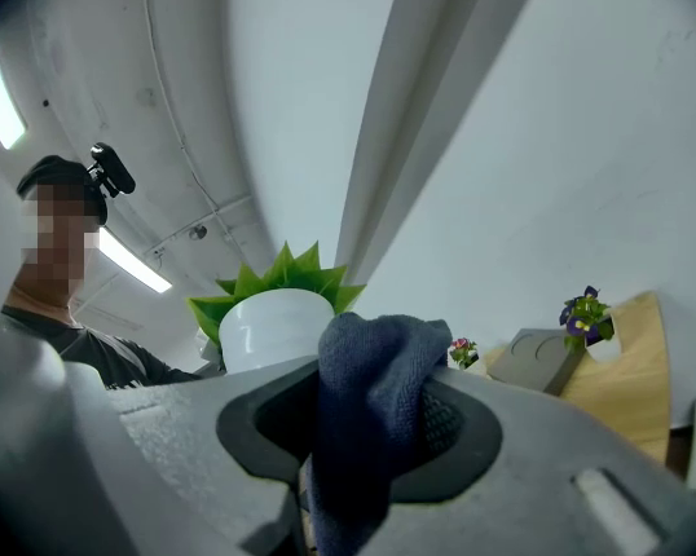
Pixel (379, 144) or pixel (195, 269), farther from camera?
[1] pixel (195, 269)
[2] pixel (379, 144)
1
Could you estimate how far pixel (488, 176) is from the camera?
[1] 7.8 in
[2] 4.3 in
[3] 25.2 in
[4] 14.0 in
4
Where along the depth axis is pixel (311, 376), counting from the camera?
[1] 1.1 in
[2] 3.4 in
[3] 2.3 in
[4] 1.6 in
2
Order pixel (338, 193) and pixel (543, 215) by distance to the camera: which is closest?
[1] pixel (338, 193)
[2] pixel (543, 215)
2
Give me the range from the camera to pixel (371, 181).
[1] 41.2 in
[2] 24.2 in
2
Pixel (195, 269) to pixel (371, 181), how far?
[1] 125.5 in
[2] 63.7 in
1
